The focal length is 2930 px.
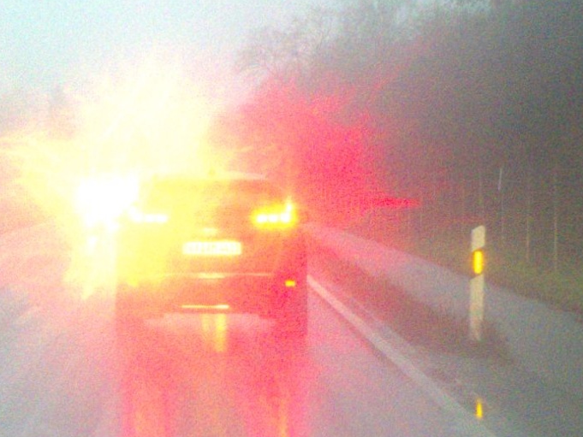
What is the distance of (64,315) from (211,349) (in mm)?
1346

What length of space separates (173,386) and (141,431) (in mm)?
519

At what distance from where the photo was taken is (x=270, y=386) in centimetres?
2557

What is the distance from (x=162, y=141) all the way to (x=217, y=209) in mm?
766

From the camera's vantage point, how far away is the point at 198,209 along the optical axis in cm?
2548

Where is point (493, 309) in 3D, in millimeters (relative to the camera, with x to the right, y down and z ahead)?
(1856, 832, 26985)

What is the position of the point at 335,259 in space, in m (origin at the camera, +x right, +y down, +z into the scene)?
(0.38, 0.35, 25.64)

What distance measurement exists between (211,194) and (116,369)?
173 cm

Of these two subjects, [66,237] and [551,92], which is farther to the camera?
[551,92]

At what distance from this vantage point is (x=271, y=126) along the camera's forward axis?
997 inches

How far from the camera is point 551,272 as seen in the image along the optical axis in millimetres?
27062

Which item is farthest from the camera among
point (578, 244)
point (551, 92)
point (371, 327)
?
point (551, 92)

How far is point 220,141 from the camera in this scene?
25.6m

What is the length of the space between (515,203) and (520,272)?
641 mm

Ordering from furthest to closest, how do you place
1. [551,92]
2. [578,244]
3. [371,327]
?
[551,92], [578,244], [371,327]

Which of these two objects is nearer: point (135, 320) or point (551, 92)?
point (135, 320)

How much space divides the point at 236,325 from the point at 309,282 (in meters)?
0.74

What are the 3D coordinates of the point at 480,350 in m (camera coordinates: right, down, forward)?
(1.74, 1.21, 27.09)

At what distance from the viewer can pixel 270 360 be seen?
83.8ft

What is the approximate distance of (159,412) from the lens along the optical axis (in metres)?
25.6

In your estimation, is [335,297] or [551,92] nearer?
[335,297]

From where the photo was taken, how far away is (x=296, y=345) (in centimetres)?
2557

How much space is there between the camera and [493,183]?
88.6 feet
